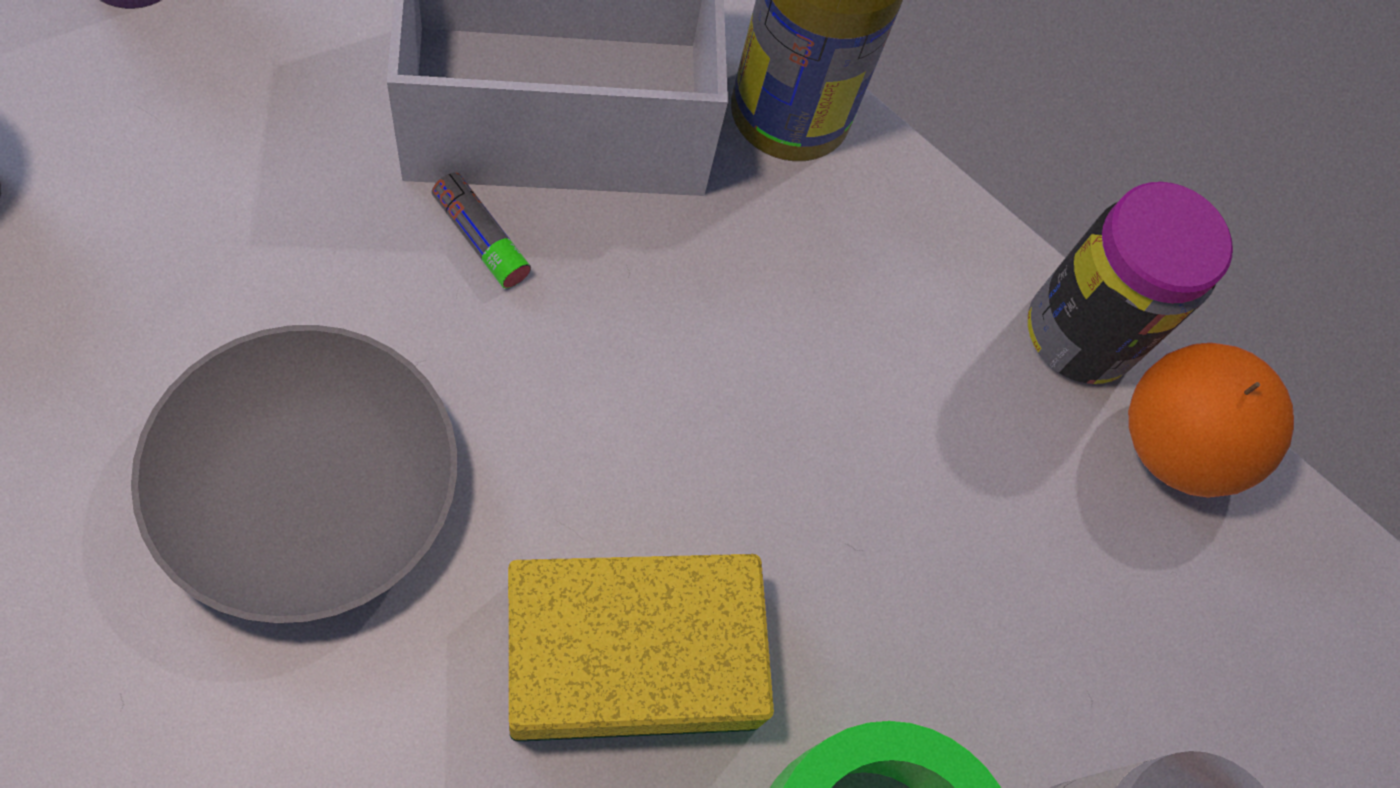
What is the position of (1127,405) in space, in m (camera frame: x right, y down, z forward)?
(0.227, 0.006, 0.678)

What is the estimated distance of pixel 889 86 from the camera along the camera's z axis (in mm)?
1611

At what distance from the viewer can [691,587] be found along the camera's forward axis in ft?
1.87

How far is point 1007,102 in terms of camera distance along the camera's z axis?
162.5 cm

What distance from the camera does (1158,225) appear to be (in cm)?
59.2

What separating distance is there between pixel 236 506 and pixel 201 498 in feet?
0.05

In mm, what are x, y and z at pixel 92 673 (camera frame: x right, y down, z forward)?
(-267, 123, 560)

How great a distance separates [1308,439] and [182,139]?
4.256 feet

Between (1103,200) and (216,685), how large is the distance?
1300 millimetres

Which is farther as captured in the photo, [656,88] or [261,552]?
[656,88]

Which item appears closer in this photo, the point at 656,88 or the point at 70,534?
the point at 70,534

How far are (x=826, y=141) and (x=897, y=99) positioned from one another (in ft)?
3.13

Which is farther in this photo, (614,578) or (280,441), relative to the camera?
(280,441)

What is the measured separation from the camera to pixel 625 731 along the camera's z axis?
562 millimetres

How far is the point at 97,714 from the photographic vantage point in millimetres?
554

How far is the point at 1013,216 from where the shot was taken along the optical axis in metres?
0.71

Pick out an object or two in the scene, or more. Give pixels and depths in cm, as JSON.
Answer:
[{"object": "jar", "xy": [1129, 282], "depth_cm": 59.1}, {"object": "bowl", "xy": [294, 473], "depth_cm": 60.2}]

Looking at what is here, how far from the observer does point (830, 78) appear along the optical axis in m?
0.64
